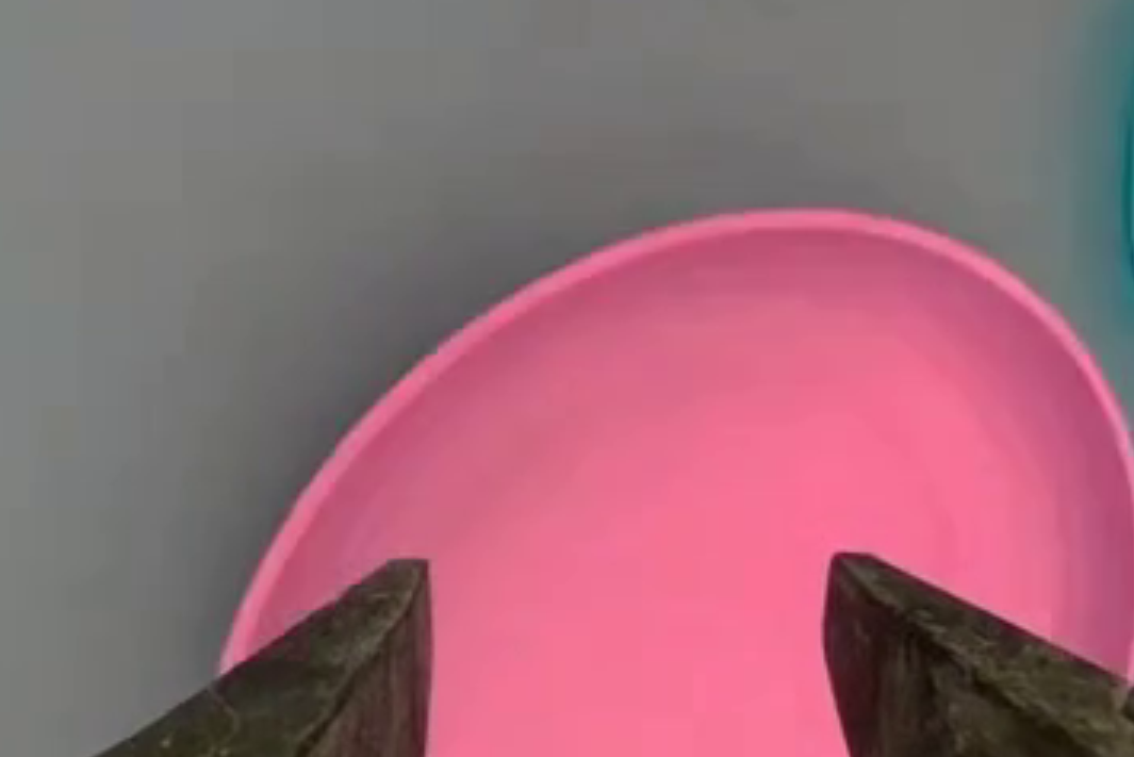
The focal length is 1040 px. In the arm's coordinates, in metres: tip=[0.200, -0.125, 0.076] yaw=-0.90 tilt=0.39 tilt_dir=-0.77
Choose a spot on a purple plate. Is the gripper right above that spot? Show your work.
Purple plate: at (733, 579)
Spot straight below the gripper: (461, 438)
Gap right in the picture ≈ 0.058 m
Gap up in the picture ≈ -0.038 m
Picture right, in the arm's axes = (cos(yaw), sin(yaw)) = (cos(-0.90), sin(-0.90)) = (0.622, -0.783)
Picture up, in the arm's axes = (-sin(yaw), cos(yaw)) = (0.783, 0.622)
Move = gap right × picture right + gap up × picture up = 0.058 × (0.622, -0.783) + (-0.038) × (0.783, 0.622) = (0.006, -0.069) m
Goal = tip + move = (0.200, -0.125) + (0.006, -0.069) = (0.206, -0.194) m
Distance to move = √(0.006² + (-0.069)²) = 0.069 m
Lined up (within 0.02 m)? 0.069 ≥ 0.02, so no
